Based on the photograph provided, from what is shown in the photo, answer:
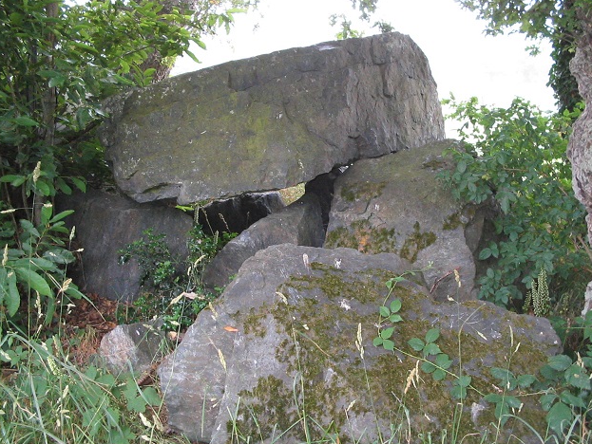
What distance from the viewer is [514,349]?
9.19 feet

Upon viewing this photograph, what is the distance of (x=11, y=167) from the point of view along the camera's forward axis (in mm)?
4058

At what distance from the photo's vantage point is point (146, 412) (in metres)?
3.06

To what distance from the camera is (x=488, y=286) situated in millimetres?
3654

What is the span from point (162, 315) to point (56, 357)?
1091 millimetres

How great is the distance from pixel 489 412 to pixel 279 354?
95 cm

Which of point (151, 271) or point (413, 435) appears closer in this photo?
point (413, 435)

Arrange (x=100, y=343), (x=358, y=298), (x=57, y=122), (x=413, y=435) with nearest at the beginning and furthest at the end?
(x=413, y=435) < (x=358, y=298) < (x=100, y=343) < (x=57, y=122)

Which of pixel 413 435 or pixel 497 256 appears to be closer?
pixel 413 435

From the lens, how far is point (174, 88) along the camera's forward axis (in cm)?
455

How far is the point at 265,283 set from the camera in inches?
121

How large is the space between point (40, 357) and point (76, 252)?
203 cm

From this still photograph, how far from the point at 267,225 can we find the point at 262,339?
1548mm

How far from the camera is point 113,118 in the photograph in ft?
15.0

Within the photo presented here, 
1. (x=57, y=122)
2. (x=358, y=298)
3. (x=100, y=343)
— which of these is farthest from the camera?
(x=57, y=122)

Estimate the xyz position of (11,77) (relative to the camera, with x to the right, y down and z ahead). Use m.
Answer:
(-1.98, -1.01, 4.29)

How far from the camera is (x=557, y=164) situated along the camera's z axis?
13.0ft

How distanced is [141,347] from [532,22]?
2.91 metres

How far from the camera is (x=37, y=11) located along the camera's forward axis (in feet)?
12.8

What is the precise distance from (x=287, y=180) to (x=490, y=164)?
4.50 ft

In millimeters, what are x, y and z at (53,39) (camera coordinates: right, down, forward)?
(-1652, -1249, 4192)

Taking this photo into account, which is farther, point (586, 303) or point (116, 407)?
point (586, 303)

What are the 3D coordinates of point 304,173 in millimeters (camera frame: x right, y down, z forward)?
(61, -343, 4268)
